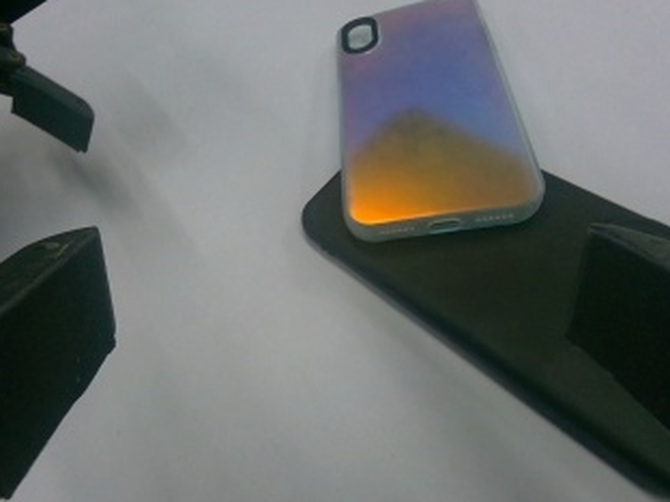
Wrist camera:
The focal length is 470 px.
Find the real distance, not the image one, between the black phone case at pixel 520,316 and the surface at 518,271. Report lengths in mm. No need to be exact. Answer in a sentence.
The surface at 518,271 lies at a distance from the black phone case at pixel 520,316 of about 17 mm.

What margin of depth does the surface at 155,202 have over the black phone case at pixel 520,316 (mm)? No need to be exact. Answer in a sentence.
The surface at 155,202 is farther from the camera than the black phone case at pixel 520,316 by 76 mm.

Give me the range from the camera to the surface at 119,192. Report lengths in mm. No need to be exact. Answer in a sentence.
From the lens, the surface at 119,192 is about 246 mm away.

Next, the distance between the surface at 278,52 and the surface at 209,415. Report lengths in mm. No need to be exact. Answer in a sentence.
Going straight from the surface at 278,52 to the surface at 209,415 covers 206 mm.

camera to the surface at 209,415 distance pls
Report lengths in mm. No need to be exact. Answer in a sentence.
The surface at 209,415 is at a depth of 176 mm.

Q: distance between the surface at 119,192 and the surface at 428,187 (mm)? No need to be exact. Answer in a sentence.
The distance of the surface at 119,192 from the surface at 428,187 is about 165 mm.

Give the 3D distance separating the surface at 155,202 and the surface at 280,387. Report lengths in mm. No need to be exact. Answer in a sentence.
From the surface at 155,202 to the surface at 280,387 it is 121 mm.

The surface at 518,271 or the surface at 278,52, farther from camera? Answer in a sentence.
Comparing how far the surface at 518,271 and the surface at 278,52 are from the camera, the farther is the surface at 278,52.

